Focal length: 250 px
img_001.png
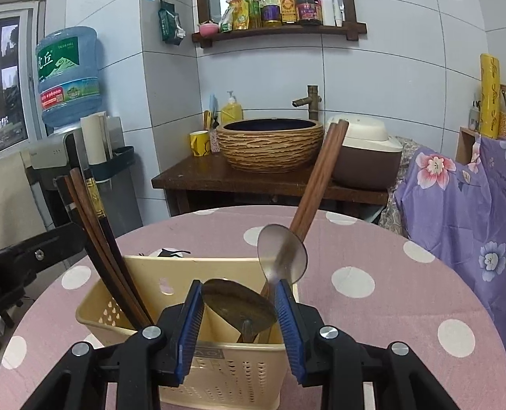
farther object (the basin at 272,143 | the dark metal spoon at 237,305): The basin
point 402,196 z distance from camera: 0.588m
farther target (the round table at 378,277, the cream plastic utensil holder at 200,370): The round table
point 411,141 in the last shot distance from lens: 0.805m
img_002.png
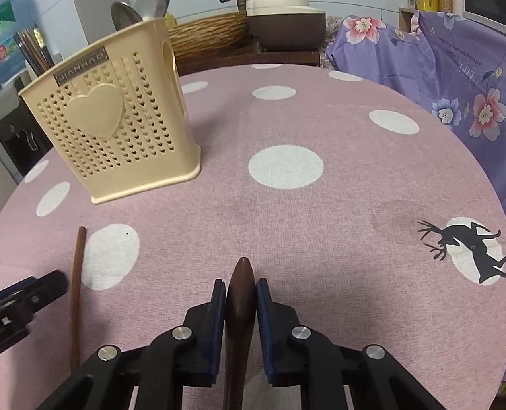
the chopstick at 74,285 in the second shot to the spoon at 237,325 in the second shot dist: 0.153m
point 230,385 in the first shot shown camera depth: 0.138m
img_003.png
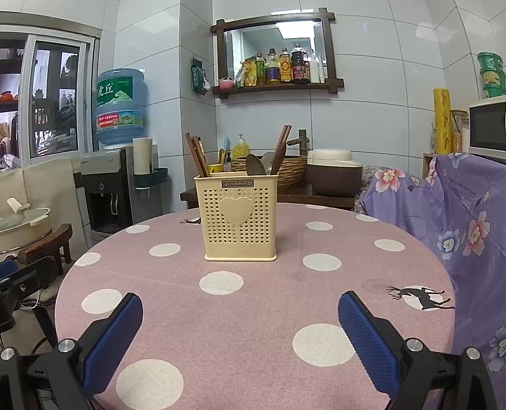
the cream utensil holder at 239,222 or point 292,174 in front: The cream utensil holder at 239,222
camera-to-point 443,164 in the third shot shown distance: 0.910m
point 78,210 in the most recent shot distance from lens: 1.033m
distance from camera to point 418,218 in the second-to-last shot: 0.167m
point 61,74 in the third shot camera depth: 0.907m
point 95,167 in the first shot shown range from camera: 0.683m
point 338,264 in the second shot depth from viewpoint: 0.152m
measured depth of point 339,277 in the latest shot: 0.366m
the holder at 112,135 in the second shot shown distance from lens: 0.183m
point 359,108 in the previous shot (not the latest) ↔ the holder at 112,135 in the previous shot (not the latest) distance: 0.307m
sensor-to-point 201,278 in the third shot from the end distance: 0.176m
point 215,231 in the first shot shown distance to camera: 0.490m
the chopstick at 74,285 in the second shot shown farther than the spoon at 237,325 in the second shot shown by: 0.055m
